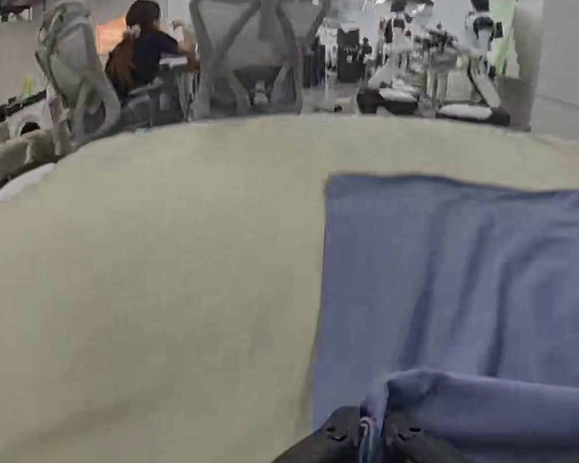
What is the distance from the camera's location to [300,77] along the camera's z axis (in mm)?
1291

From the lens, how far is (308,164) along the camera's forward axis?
20.70 inches

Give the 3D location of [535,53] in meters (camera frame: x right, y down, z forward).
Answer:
(2.198, -1.848, 2.219)

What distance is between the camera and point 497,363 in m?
0.157

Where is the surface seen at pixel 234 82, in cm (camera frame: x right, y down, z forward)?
(-24.9, -61.4, 127.7)

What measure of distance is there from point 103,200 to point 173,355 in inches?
15.46

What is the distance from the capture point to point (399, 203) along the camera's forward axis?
0.362 m

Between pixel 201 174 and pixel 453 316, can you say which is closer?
pixel 453 316

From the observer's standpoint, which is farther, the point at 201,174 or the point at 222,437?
the point at 201,174

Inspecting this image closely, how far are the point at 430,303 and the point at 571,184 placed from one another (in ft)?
1.655

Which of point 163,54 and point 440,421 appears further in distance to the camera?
point 163,54

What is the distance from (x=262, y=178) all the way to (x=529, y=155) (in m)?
0.613

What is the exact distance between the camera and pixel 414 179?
0.420 m

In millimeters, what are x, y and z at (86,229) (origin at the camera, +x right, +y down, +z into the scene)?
(-279, -11, 397)

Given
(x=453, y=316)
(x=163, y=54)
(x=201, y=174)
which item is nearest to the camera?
(x=453, y=316)

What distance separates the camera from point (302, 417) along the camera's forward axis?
0.149 m

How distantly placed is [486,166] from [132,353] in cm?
59.5

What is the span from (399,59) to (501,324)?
12.808 ft

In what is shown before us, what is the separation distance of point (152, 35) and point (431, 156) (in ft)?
5.045

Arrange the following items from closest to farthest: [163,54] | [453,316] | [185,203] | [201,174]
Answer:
1. [453,316]
2. [185,203]
3. [201,174]
4. [163,54]

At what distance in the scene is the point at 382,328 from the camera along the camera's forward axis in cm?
19.8

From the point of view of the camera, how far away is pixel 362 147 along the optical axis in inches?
24.14

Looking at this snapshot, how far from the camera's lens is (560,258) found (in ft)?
0.786
